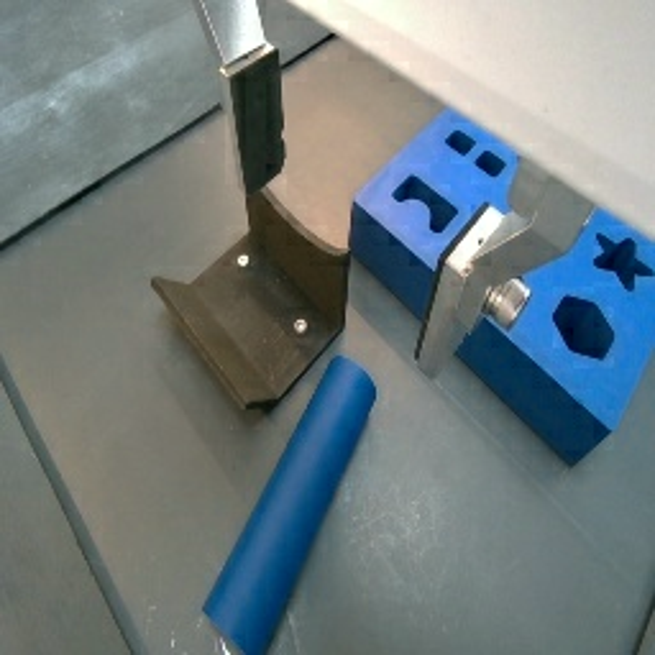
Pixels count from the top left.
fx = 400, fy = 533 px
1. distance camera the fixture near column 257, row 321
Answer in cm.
33.8 cm
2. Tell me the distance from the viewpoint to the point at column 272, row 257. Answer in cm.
36.7 cm
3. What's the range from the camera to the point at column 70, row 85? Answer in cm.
39.8 cm
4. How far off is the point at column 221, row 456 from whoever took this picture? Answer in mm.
295 mm
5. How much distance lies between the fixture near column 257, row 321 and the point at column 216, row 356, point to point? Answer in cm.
5.5 cm
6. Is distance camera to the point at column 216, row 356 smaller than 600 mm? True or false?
true
